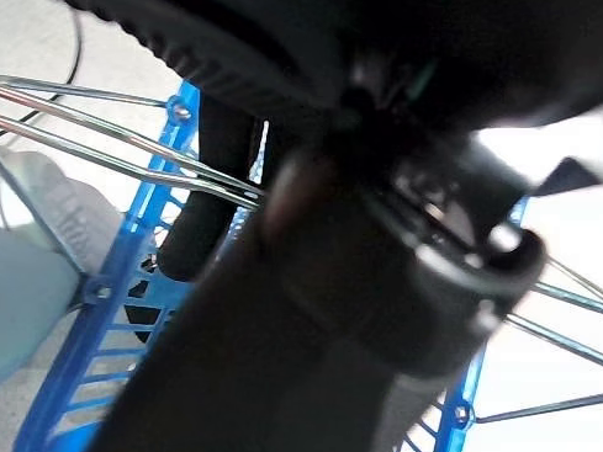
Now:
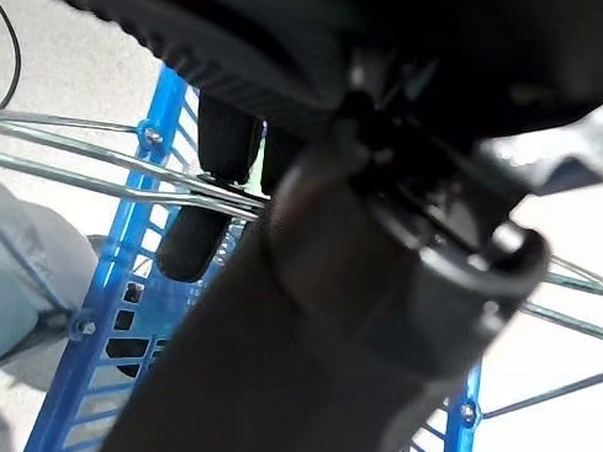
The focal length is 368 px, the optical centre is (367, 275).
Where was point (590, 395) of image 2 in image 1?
[573, 412]
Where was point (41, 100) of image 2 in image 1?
[95, 79]
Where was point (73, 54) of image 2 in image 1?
[124, 40]
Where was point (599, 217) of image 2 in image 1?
out of view
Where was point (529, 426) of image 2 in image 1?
[512, 435]
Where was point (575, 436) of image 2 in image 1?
[554, 449]
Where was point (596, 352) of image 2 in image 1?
[584, 372]
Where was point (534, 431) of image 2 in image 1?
[516, 440]
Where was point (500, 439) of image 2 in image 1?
[482, 443]
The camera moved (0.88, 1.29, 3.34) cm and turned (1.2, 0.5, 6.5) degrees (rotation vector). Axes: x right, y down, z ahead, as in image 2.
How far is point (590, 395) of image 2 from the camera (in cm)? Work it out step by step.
In image 1: (573, 412)
Lens distortion: small
Corrected for the turn = (573, 412) rotated by (-1.2, -0.5, -6.5) degrees = (585, 396)
Shift in x = 585 − 590 = -5 px, too small to triangulate
Estimated depth ≈ 83.3 cm
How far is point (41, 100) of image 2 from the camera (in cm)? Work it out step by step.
In image 1: (95, 79)
Lens distortion: too large to triangulate
Estimated depth ≈ 43.4 cm
